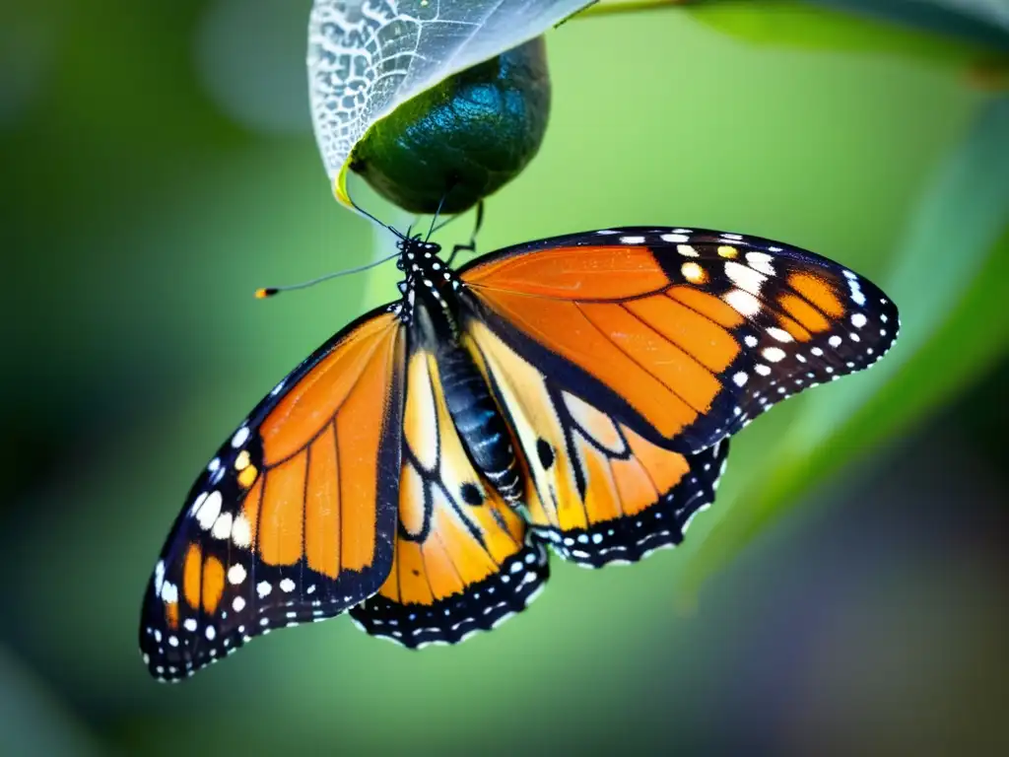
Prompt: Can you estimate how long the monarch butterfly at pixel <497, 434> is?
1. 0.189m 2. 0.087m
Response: 2

